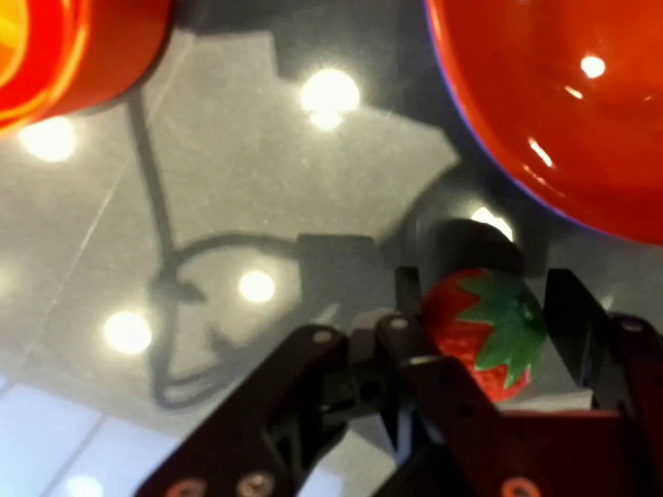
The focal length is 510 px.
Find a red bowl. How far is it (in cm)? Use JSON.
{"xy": [657, 124], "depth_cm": 15.6}
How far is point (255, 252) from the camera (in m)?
0.19
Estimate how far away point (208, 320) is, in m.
0.20
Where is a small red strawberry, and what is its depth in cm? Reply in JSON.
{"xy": [485, 331], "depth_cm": 14.9}
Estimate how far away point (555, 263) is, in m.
0.19
